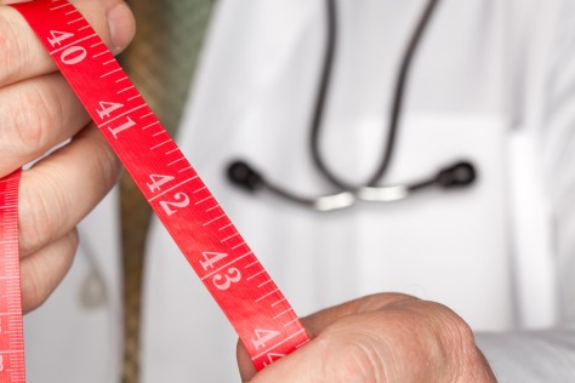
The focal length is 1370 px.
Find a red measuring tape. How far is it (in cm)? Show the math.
Position in the image: (159, 189)
Edges: (17, 4), (265, 364)
Apparent span = sqrt((265 - 17)**2 + (364 - 4)**2) = 437 px
Physical span ~ 12.2 cm
Depth = focal length * physical span / apparent span = 1370 * 12.2 / 437 = 38.2 cm
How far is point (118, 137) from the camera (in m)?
0.382
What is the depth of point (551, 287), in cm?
56.5
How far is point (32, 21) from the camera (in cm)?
39.3
